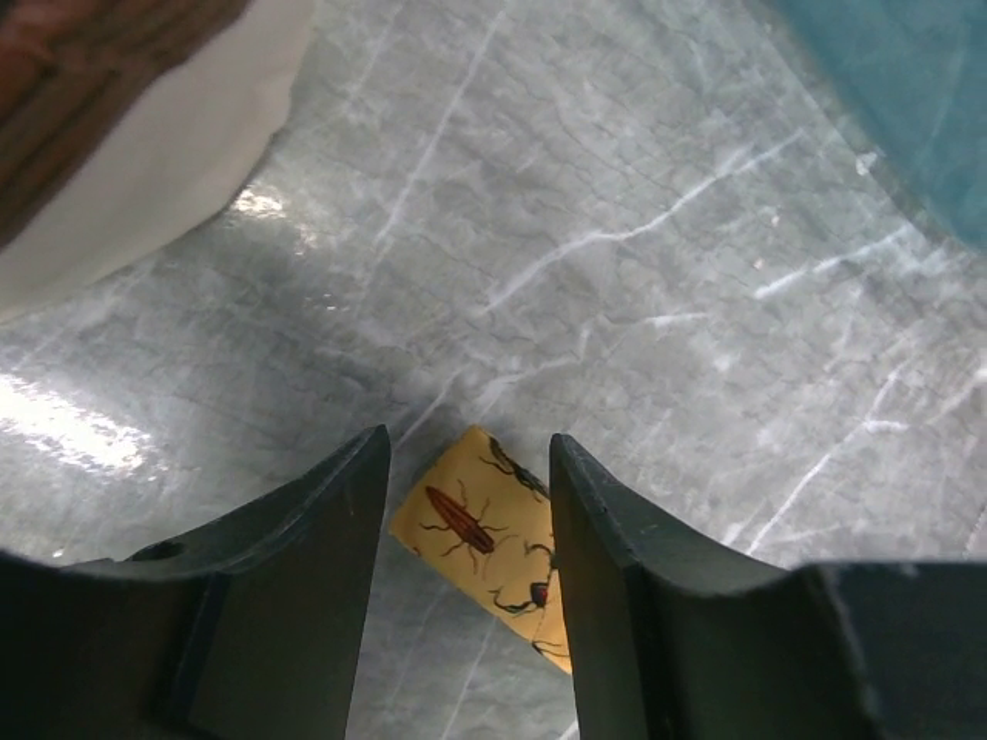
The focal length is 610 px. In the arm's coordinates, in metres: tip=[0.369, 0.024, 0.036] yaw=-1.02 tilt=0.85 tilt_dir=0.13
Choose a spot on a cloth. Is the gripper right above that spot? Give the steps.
Cloth: at (474, 517)
Spot straight below the gripper: (455, 438)
Gap right in the image ≈ 0.003 m
Gap up in the image ≈ -0.020 m
Image right, in the arm's axes = (cos(yaw), sin(yaw)) = (cos(-1.02), sin(-1.02)) = (0.523, -0.852)
Image up, in the arm's axes = (-sin(yaw), cos(yaw)) = (0.852, 0.523)
Move = gap right × image right + gap up × image up = 0.003 × (0.523, -0.852) + (-0.020) × (0.852, 0.523) = (-0.015, -0.013) m
Goal = tip + move = (0.369, 0.024) + (-0.015, -0.013) = (0.354, 0.011) m
Distance to move = √((-0.015)² + (-0.013)²) = 0.01985 m
Lined up (within 0.02 m)? 0.01985 < 0.02, so yes
